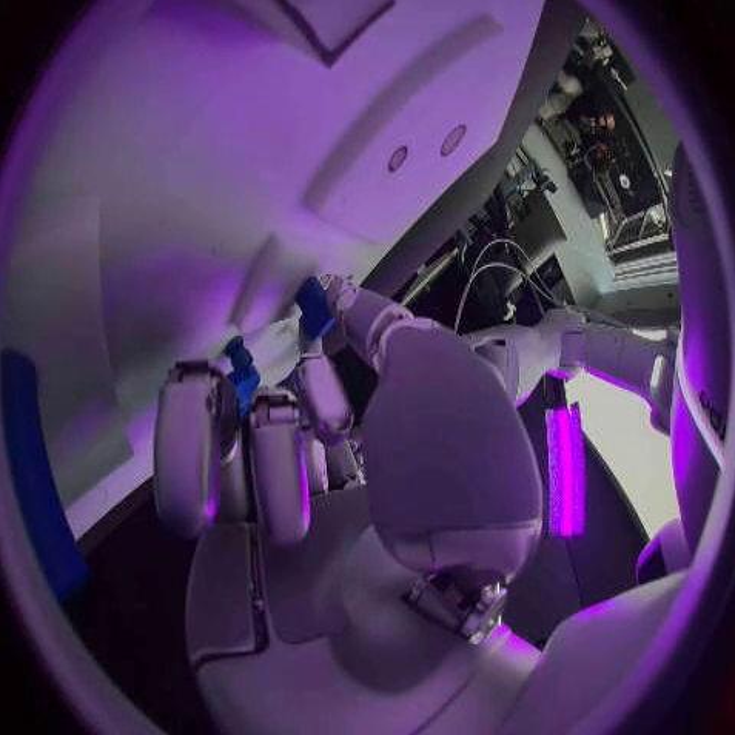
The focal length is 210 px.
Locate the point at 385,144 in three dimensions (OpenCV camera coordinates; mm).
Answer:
(8, -76, 69)

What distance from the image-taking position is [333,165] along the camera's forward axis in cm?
6.7

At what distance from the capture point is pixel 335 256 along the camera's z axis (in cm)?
12.5

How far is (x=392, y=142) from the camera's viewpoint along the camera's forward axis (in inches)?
2.76

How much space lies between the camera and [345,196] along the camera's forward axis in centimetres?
8.2

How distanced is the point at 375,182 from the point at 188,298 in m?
0.094

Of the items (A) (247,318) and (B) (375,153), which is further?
(A) (247,318)

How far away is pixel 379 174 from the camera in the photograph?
8.5 cm

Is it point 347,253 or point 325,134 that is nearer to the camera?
point 325,134

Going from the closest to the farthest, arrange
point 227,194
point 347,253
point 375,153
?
1. point 227,194
2. point 375,153
3. point 347,253

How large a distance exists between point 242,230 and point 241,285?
0.027 m

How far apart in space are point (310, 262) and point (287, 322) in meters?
0.063

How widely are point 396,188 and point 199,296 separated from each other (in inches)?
4.51

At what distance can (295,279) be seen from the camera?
0.110m

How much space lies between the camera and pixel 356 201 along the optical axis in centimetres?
9.0

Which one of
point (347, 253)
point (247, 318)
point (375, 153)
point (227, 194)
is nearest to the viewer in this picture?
point (227, 194)

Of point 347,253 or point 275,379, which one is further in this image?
point 275,379

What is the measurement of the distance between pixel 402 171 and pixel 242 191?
0.280 feet

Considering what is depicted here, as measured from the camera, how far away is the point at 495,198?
18.56 inches

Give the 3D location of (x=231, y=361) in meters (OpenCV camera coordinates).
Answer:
(-0.083, -0.003, 0.112)

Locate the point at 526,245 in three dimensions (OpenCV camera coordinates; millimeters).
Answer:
(983, -599, 983)

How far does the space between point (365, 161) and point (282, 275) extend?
0.060m

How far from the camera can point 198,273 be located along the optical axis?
5.9cm
